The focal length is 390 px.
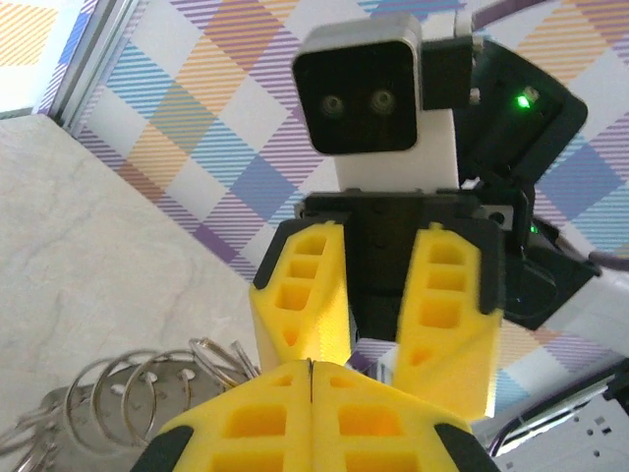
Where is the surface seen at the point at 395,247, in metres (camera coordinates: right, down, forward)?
(0.036, 0.004, 0.160)

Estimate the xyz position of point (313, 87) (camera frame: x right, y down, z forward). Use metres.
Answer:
(0.001, -0.054, 0.139)

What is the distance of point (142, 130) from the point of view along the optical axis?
66.1cm

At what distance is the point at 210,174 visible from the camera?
67.5 centimetres

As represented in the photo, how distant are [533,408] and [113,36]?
1003 mm

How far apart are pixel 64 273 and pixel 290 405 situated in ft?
1.55

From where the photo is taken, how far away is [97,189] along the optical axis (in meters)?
0.57

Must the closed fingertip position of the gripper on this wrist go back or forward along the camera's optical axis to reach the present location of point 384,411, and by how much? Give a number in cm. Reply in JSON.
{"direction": "back", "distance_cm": 2.2}

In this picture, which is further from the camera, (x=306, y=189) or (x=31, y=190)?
(x=306, y=189)

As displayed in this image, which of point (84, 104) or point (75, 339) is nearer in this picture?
point (75, 339)

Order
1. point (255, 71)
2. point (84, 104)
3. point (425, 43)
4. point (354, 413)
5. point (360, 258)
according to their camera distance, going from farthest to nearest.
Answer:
point (84, 104)
point (255, 71)
point (360, 258)
point (425, 43)
point (354, 413)

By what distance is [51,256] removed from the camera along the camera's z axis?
45.1 cm

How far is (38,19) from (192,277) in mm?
390

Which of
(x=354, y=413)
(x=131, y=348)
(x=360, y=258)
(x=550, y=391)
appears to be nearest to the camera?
(x=354, y=413)

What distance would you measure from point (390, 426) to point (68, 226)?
537 mm

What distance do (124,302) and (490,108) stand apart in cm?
45.3

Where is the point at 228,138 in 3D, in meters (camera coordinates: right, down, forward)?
(-0.134, -0.165, 0.642)

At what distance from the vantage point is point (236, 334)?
0.57 metres

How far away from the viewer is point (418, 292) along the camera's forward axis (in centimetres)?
11.3

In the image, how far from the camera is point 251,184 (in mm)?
671

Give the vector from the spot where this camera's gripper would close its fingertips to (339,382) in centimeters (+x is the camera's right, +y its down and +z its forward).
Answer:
(0.6, -0.5, -1.2)

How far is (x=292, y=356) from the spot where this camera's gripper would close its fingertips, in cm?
1.3

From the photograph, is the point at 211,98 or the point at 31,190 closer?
the point at 31,190

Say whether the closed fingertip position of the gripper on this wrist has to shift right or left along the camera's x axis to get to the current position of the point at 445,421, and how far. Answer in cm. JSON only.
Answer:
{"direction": "right", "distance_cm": 2.2}

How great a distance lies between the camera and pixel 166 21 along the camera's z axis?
579mm

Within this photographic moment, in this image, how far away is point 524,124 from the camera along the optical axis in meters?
0.19

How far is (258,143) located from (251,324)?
294 millimetres
